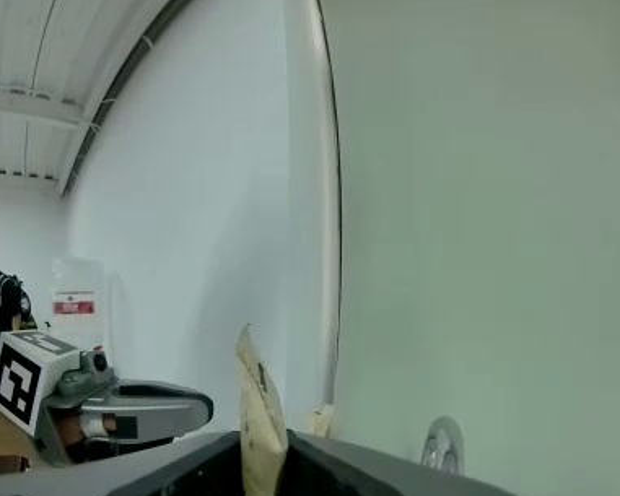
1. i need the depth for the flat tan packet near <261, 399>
I'd say 0.074 m.
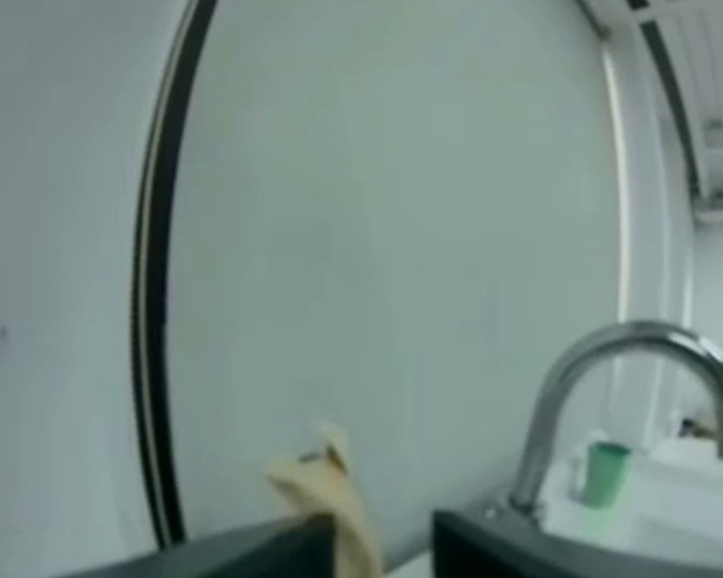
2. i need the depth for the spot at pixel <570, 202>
I'd say 0.798 m.
